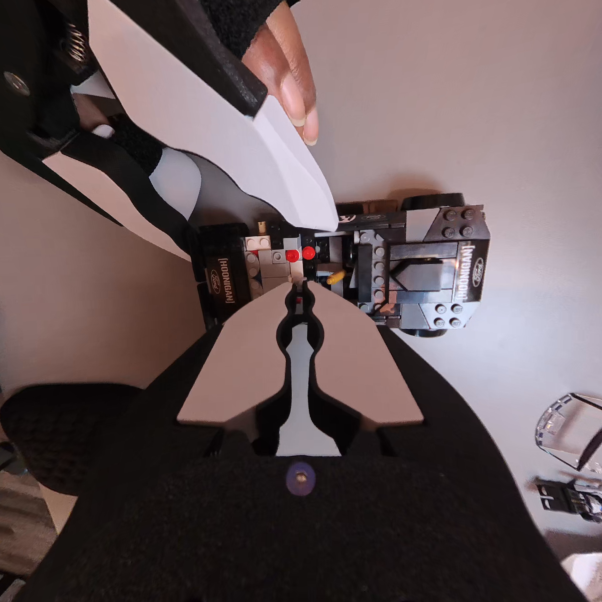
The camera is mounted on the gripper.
closer to camera: pixel column 49, row 132 or the pale table located at column 456, row 97? Pixel column 49, row 132
What's the depth of pixel column 384, row 272 in this frame? Roughly is fine. Write numbers in words. Fourteen centimetres
which of pixel column 229, row 325 and the small yellow peg located at column 336, row 277 does the camera see from farther away The small yellow peg located at column 336, row 277
How far are the pale table located at column 456, row 97 and the small yellow peg located at column 336, row 277 from each other? Roughly is fine. Write numbers in words. Eleven centimetres
How much farther from the camera is pixel column 125, row 191 than pixel column 181, row 53? Roughly is fine. Write numbers in words. Five centimetres
